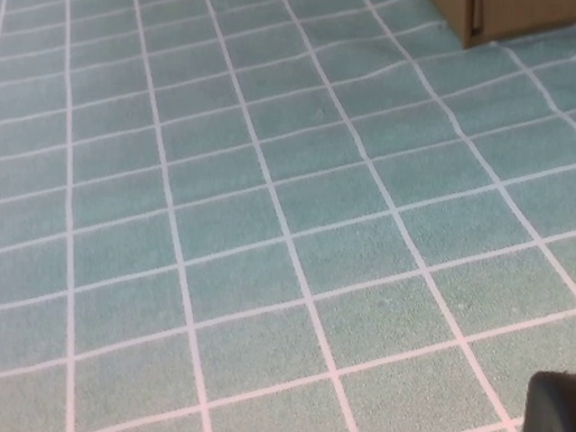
camera distance: point (445,346) less than point (375,132)?
yes

Need depth of point (378,317) from the camera. Give it in cm.
roughly 29.8 cm

Let me know the depth of point (283,266). Give it in cm.
roughly 32.8 cm

What's the distance from my viewpoint to point (9,363) in cm?
roughly 30.6 cm

Work out how far point (329,411) is from the camera's viewpoint. Give it in cm.
roughly 26.7 cm

camera to point (194,204) distance pls
Give it in cm.
roughly 37.1 cm

What distance separates point (329,411) from point (194,204) in cm?
roughly 14.0 cm

